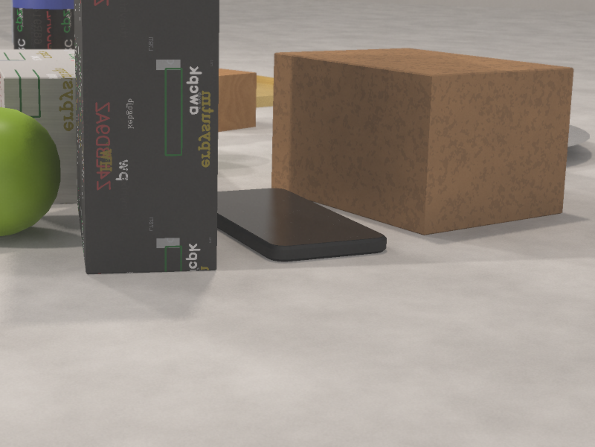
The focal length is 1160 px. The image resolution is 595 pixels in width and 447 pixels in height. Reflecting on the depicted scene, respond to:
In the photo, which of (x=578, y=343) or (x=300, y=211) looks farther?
(x=300, y=211)

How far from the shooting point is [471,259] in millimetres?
598

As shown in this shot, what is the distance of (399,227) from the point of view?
2.178ft

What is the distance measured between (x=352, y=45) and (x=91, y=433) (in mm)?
1672

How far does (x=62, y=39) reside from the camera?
107.6 centimetres

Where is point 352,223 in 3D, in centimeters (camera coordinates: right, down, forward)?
(3.0, 0.0, 63.6)

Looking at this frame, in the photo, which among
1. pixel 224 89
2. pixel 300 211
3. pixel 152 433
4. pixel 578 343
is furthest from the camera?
pixel 224 89

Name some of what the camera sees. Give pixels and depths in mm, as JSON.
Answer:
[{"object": "box", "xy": [422, 135], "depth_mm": 638}]

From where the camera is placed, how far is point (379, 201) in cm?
67.4

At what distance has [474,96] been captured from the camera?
2.127 ft

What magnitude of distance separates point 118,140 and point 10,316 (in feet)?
0.334

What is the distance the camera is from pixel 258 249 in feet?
1.956

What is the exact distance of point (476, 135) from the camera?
65.5cm

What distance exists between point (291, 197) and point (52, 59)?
20.9 cm

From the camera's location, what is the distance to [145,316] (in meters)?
0.491

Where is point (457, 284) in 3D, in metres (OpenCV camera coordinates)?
(0.076, 0.029, 0.551)

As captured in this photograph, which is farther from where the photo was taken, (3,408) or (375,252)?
(375,252)

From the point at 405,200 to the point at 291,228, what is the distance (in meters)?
0.075
